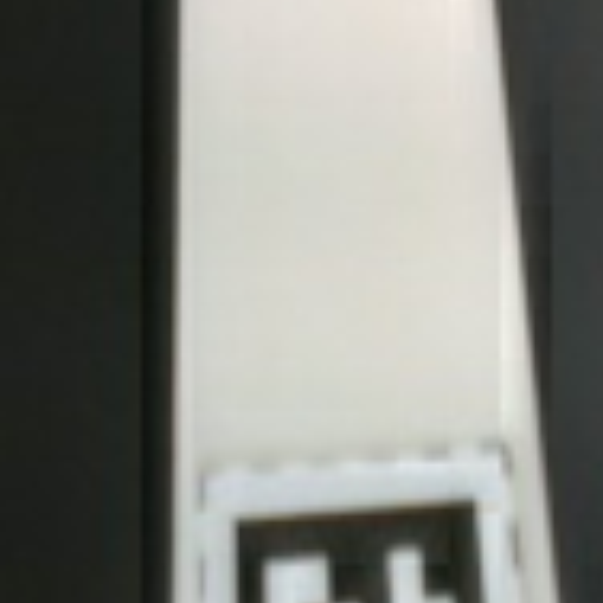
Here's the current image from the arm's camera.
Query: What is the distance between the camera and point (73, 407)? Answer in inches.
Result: Estimated at 8.0 inches.
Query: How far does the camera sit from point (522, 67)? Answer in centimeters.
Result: It's 21.7 centimeters away.
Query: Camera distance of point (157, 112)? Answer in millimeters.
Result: I'd estimate 215 millimeters.
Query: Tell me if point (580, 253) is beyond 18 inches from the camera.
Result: no
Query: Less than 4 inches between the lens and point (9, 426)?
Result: no
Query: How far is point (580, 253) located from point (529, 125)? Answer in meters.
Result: roughly 0.019 meters
